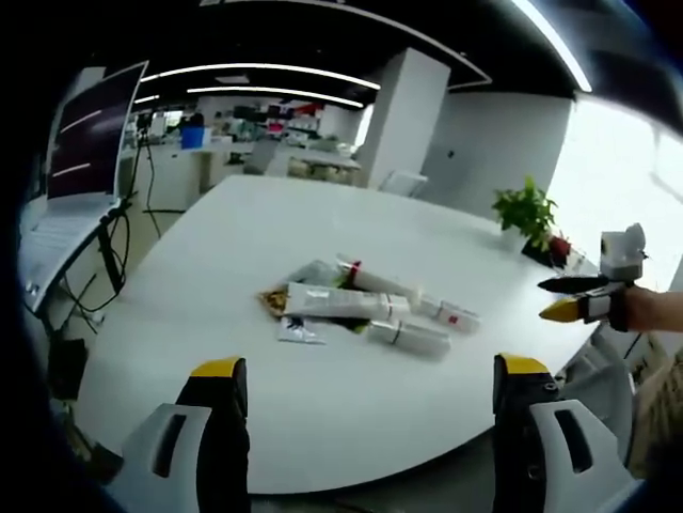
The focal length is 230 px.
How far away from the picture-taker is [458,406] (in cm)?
23.1

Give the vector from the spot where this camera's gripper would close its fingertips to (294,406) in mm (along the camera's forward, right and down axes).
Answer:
(70, -71, 99)

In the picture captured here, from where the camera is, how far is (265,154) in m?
1.751

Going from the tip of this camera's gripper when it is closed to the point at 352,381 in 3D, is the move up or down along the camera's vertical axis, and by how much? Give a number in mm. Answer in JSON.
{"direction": "down", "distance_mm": 89}

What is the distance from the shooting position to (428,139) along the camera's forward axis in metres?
2.605

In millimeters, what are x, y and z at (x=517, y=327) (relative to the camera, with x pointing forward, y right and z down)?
(410, 345, 144)

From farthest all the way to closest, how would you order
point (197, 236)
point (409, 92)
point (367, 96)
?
point (367, 96)
point (409, 92)
point (197, 236)

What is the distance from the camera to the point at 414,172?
9.388ft

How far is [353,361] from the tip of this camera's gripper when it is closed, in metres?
0.162

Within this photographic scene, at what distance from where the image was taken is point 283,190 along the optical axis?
83.4 centimetres

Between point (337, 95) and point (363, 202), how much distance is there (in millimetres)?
5727

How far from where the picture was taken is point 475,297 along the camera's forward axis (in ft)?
1.572

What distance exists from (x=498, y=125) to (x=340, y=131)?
14.335 ft

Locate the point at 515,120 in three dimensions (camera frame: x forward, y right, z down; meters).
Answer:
(1.915, 1.896, -1.780)

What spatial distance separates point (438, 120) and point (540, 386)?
4121mm

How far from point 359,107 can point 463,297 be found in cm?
630.5

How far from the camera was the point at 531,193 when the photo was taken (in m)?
0.850

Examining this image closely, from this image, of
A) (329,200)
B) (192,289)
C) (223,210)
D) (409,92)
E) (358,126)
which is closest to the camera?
(192,289)

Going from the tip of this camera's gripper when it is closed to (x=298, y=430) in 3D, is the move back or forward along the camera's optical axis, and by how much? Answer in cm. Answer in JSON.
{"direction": "forward", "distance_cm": 4.8}

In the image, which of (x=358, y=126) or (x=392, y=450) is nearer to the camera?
(x=392, y=450)

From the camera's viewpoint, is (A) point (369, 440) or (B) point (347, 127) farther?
(B) point (347, 127)

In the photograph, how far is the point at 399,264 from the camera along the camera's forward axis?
1.727 feet

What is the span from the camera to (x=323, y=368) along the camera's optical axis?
0.817ft

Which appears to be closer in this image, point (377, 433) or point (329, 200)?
point (377, 433)

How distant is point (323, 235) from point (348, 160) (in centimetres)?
246.2

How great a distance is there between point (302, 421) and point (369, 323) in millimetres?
172

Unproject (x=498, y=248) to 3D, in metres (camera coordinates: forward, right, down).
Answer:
(0.927, 0.633, -0.069)
